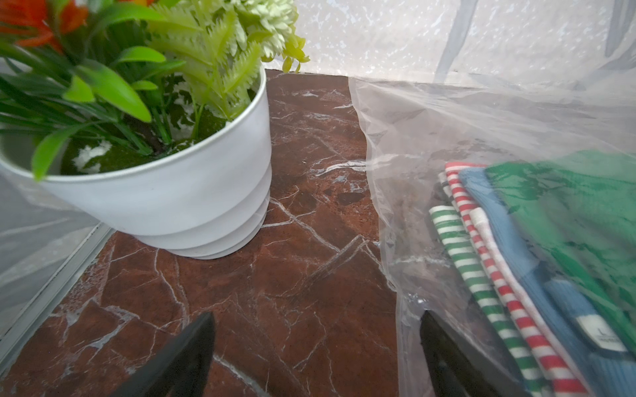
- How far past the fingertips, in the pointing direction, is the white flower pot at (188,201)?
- roughly 3.6 cm
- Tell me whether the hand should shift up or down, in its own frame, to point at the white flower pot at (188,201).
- up
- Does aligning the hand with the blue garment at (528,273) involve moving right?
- yes
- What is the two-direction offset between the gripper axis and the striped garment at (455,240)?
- 11.4 cm right, 2.4 cm down
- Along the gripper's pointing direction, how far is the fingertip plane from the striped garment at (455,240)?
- roughly 8.5 cm
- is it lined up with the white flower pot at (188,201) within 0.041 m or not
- no
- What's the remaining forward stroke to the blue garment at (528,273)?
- roughly 4.3 cm
